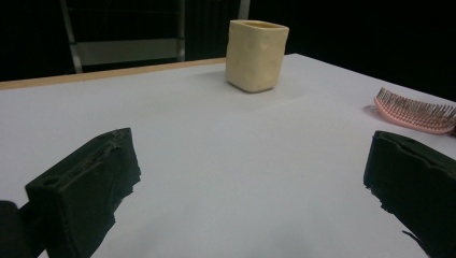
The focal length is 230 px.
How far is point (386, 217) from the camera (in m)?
0.203
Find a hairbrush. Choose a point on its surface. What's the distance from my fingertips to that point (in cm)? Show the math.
Where the fingertips would meet: pixel (249, 142), depth ~ 11.2 cm
Hairbrush: pixel (413, 112), depth ~ 36.1 cm
Ahead = object depth - fingertip depth = 36.1 - 11.2 = 24.9 cm
Right of the fingertips ~ 28.1 cm
Down from the fingertips ~ -3.2 cm
Total distance = sqrt(ahead**2 + right**2 + down**2) = sqrt(24.9**2 + 28.1**2 + (-3.2)**2) = 37.7 cm
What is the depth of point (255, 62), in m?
0.381
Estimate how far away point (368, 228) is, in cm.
19.1
